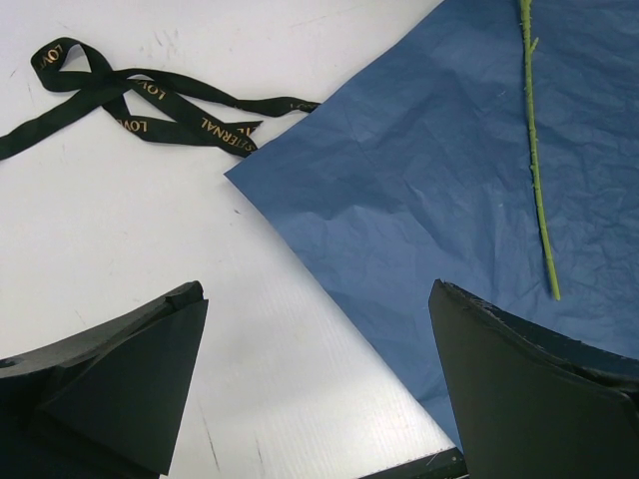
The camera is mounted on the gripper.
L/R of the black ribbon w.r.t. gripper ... left
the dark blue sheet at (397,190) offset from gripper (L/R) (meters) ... 0.074 right
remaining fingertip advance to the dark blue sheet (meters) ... 0.197
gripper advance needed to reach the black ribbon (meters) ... 0.295
